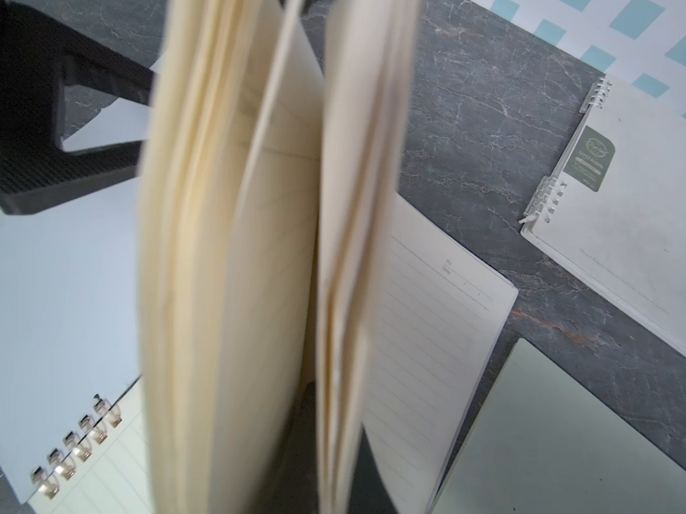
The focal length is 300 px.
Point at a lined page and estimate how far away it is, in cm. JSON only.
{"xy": [448, 298], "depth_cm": 22.6}
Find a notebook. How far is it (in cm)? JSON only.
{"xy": [632, 213], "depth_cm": 25.5}
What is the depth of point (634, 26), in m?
0.322
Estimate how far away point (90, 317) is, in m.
0.201
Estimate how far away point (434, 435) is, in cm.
19.2
